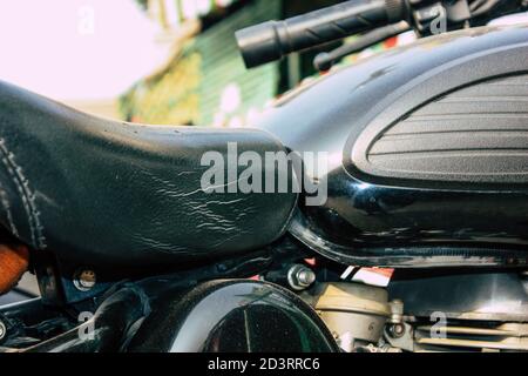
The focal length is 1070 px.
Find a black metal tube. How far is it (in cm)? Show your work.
Location: (102, 326)
Edges: (21, 351), (147, 300)
Size in the image = √((147 - 21)² + (351 - 300)²) = 136 px
True size ≈ 15.0 cm
Distance from the camera = focal length × true size / size in the image = 1070 × 15.0 / 136 = 118.0 cm
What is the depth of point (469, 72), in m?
1.326
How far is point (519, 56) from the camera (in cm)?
133.5
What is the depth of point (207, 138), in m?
1.242
